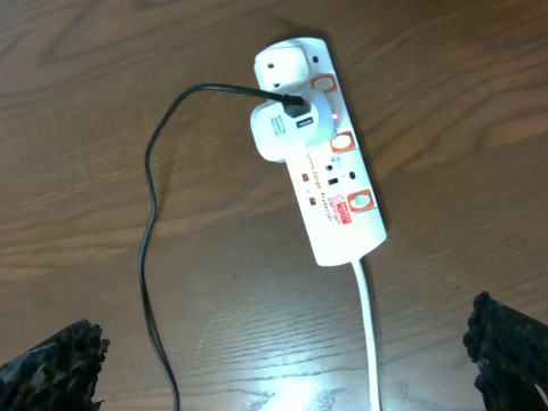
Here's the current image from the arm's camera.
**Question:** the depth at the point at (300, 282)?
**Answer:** About 35.9cm from the camera.

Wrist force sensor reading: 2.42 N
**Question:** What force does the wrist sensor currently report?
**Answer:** The wrist sensor reports a force of 2.42 N.

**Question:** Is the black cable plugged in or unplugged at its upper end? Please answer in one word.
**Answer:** Plugged

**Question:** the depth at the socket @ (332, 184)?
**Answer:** Estimated at 32.7cm.

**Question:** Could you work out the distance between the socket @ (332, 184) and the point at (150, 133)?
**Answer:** approx 20.8cm

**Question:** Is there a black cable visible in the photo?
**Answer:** Yes, there is.

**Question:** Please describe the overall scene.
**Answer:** A white power strip with orange-red switches lies on a brown wood-grain surface, with its white cord running towards the bottom of the view. White plugs or adapters are fitted at its upper end, and a black cable curves away from one of them to the left. Dark, textured gripper tips appear at the lower left and right edges.

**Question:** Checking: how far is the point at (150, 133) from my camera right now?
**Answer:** The camera is 39.8cm from the point at (150, 133).

